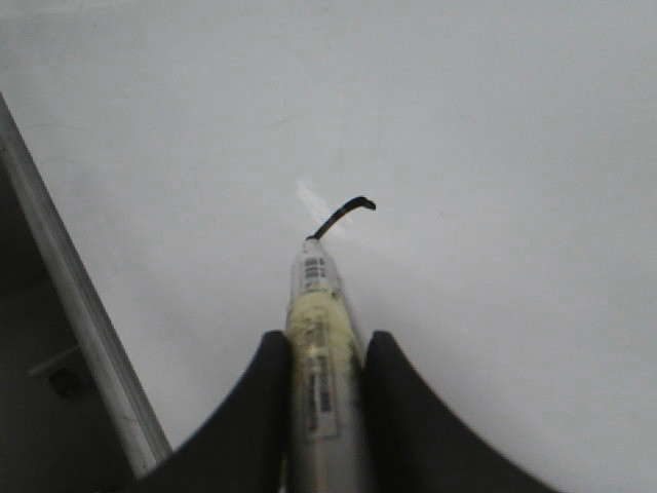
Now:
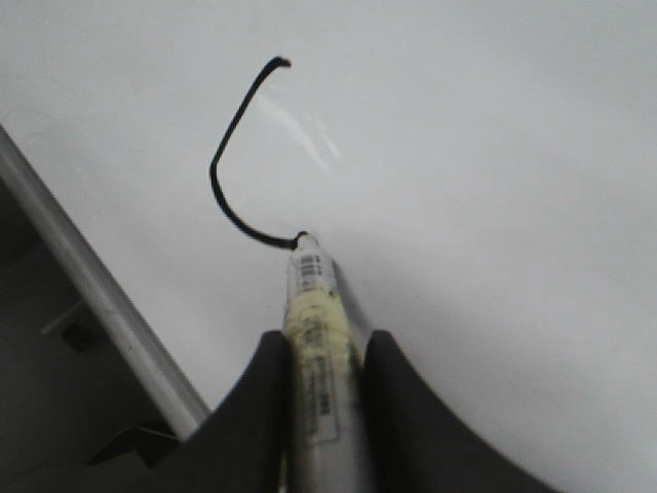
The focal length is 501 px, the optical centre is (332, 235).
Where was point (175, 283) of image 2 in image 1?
hidden
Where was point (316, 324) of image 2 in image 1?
moved
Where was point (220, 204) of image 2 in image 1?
hidden
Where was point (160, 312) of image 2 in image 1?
hidden
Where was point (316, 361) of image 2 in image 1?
moved
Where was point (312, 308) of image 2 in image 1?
moved
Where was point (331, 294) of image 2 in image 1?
moved
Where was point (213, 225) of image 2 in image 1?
hidden
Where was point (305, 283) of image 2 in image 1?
moved
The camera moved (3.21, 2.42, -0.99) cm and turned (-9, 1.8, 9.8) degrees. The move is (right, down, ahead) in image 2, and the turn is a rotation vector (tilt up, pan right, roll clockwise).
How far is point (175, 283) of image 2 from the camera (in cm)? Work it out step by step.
Same point in image 1: hidden, so can't triangulate
Depth by eye ~ 21.5 cm
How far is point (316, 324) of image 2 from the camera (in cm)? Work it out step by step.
Same point in image 1: it moved, so can't triangulate
Depth by eye ~ 10.8 cm
